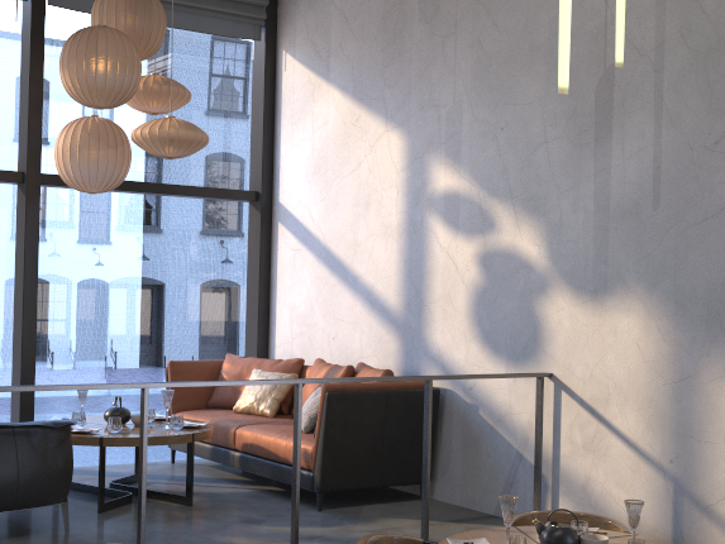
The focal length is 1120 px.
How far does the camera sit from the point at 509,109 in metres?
6.47

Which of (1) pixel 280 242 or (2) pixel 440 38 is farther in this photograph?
(1) pixel 280 242

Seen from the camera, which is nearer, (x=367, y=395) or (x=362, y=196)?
(x=367, y=395)

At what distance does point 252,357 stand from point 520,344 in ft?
8.38

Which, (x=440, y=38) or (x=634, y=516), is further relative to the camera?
(x=440, y=38)

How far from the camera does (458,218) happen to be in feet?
22.4

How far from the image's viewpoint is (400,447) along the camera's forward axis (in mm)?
6688

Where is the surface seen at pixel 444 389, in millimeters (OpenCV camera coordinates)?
(506, 719, 6878)

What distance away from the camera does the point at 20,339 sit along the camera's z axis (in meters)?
7.65

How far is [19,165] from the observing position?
7.79 metres

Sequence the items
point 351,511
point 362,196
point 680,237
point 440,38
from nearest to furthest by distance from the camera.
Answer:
1. point 680,237
2. point 351,511
3. point 440,38
4. point 362,196

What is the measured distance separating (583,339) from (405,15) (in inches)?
104

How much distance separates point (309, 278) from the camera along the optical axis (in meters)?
8.24

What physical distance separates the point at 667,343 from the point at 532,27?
79.2 inches

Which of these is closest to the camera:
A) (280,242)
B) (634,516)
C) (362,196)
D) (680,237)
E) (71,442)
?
(634,516)

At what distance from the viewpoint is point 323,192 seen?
812cm

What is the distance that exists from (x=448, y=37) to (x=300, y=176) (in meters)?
1.89

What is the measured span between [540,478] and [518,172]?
172cm

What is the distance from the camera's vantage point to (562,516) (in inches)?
215

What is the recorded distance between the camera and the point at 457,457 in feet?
22.1

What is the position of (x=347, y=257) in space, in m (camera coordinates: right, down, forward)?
(-0.11, -0.10, 7.83)

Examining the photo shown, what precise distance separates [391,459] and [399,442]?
0.11 metres

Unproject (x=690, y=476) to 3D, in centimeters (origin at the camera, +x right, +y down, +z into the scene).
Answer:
(156, 97, 531)
